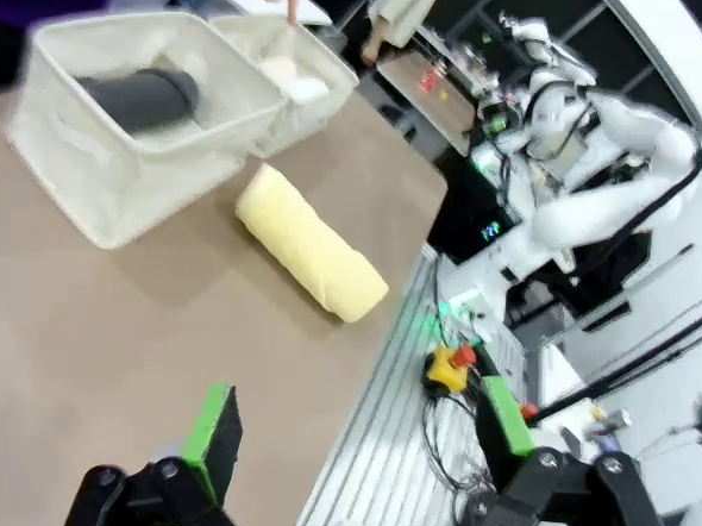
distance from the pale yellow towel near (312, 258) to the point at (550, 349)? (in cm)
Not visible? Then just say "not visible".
Around 103.7 centimeters
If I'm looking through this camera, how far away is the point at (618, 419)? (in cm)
Around 103.7 centimeters
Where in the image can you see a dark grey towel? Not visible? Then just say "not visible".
(140, 95)
